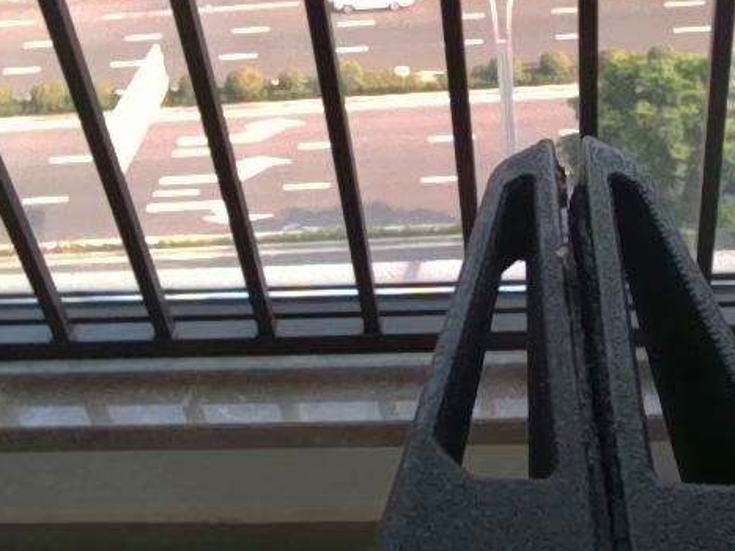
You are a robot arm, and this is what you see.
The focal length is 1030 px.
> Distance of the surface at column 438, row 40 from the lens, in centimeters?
97.4 cm
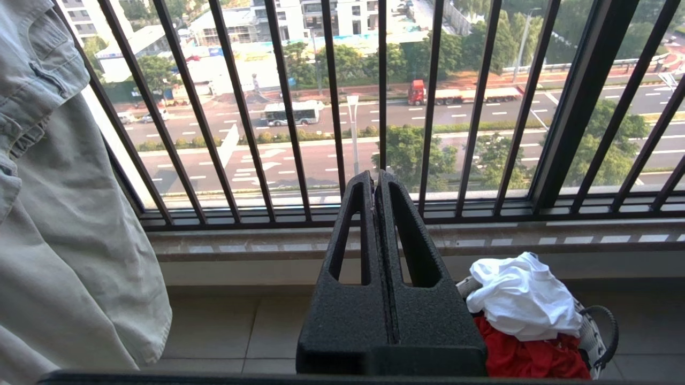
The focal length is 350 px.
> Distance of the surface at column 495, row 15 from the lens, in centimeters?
77.8 cm
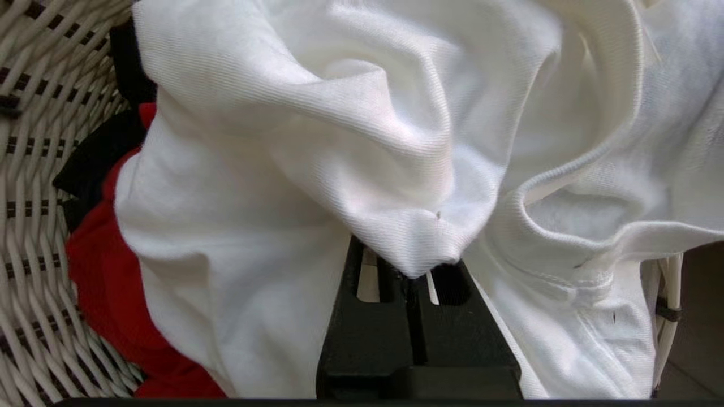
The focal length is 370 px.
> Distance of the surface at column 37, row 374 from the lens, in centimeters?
21.7 cm
